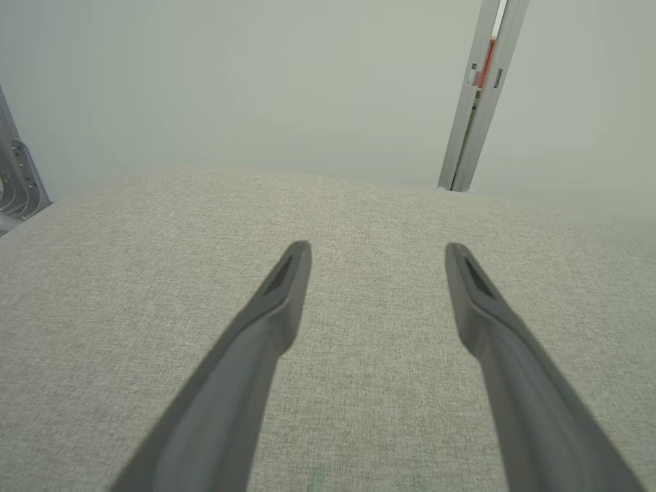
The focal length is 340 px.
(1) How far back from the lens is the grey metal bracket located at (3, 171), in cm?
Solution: about 82 cm
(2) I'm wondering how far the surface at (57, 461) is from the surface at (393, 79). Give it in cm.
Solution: about 68 cm
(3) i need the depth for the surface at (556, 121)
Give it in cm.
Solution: about 62 cm
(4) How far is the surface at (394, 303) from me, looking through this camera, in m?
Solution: about 0.25 m
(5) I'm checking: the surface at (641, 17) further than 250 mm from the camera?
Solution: yes
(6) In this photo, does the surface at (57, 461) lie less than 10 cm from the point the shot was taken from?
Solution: no
